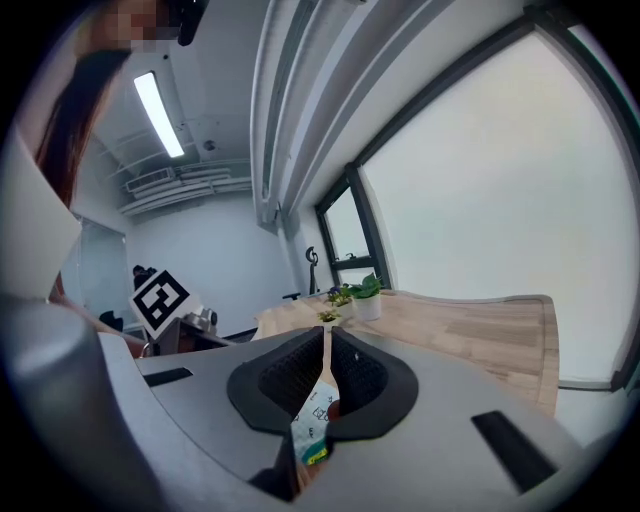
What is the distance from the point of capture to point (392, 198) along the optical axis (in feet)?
3.493

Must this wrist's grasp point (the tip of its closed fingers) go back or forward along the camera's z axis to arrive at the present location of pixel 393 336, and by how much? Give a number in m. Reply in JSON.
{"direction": "forward", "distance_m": 0.283}

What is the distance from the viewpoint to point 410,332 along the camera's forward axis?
37.8 cm

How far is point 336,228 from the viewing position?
75.28 inches

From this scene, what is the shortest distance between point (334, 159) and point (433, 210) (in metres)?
0.872

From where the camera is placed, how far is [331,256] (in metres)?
2.101

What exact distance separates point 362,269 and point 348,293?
0.986 metres

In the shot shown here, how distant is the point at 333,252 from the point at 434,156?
1599mm

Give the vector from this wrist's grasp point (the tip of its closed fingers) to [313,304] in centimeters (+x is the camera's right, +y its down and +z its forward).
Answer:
(-7.4, 29.4, 88.5)

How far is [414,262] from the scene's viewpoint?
1.011m

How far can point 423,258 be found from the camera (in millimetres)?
937

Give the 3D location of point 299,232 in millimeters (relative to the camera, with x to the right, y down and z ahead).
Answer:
(-382, -308, 2187)

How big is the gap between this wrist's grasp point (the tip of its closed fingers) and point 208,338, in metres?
0.113

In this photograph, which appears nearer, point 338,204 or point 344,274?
point 338,204

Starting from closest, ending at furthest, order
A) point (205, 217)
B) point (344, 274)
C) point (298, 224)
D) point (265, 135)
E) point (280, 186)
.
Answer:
point (265, 135) → point (280, 186) → point (344, 274) → point (298, 224) → point (205, 217)

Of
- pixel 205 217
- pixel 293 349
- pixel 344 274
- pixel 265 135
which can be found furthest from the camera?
pixel 205 217

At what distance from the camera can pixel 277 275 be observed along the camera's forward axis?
2.727 meters

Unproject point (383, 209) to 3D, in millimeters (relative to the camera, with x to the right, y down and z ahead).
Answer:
(478, -363, 1175)

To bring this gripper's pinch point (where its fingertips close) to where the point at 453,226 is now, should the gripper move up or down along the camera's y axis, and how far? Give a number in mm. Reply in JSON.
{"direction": "up", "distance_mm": 207}

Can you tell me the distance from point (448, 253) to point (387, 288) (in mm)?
572

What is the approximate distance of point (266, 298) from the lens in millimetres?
2591

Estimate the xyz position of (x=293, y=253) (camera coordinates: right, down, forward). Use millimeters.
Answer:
(-563, 2, 2623)

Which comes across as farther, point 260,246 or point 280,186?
point 260,246

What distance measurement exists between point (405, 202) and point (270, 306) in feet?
8.603

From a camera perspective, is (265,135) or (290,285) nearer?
(265,135)

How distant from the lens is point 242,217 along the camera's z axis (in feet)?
8.702

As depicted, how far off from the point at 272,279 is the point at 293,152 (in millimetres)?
2138
